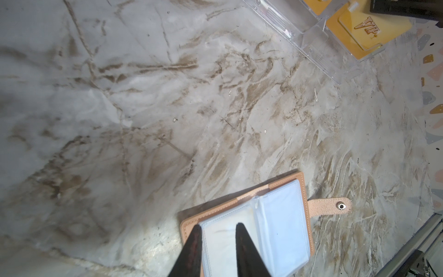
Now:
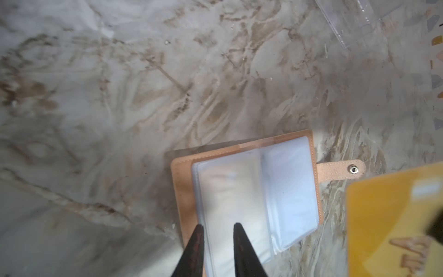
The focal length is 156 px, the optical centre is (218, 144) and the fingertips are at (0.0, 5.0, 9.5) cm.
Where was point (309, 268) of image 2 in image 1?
out of view
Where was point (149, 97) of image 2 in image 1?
[161, 170]
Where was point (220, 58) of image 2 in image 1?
[220, 123]
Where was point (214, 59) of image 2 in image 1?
[214, 125]
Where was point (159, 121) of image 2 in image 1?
[169, 188]
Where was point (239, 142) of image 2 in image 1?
[237, 193]
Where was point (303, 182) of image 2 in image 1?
[295, 221]
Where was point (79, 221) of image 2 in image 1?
out of view
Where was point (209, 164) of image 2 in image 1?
[212, 221]
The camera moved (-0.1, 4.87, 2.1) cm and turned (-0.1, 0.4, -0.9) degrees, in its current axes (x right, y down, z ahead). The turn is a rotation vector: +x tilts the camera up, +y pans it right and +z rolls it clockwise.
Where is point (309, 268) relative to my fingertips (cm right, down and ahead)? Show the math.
Same point in image 1: out of view, so can't triangulate
Estimated depth ~ 17.7 cm
Right of the camera ~ 10.4 cm
Down from the camera ~ 13.3 cm
From the fingertips = (right, down, depth) - fingertips = (10.4, 13.3, 17.7) - (0.0, 5.0, 9.5) = (10.4, 8.3, 8.2) cm
Between the fingers? no
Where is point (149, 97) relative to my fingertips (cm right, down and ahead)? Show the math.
Same point in image 1: (161, 170)
Lens distortion: small
With the camera's turn undone = (161, 170) rotated by (0.1, -0.4, 0.9) degrees = (159, 169)
Parallax in y = 169 - 97 = 72 px
Pixels from centre = 169 - 144 = 25 px
Depth = (focal length * move down - pixels from centre * move ahead) / parallax = (156 * 4.87 - 25 * 2.1) / 72 = (759.72 - 52.5) / 72 = 707.22 / 72 = 9.8 cm
Right of the camera ~ -4.4 cm
Down from the camera ~ -2.7 cm
From the fingertips = (right, down, depth) - fingertips = (-4.4, -2.7, 9.8) - (0.0, 5.0, 9.5) = (-4.4, -7.7, 0.3) cm
Between the fingers? no
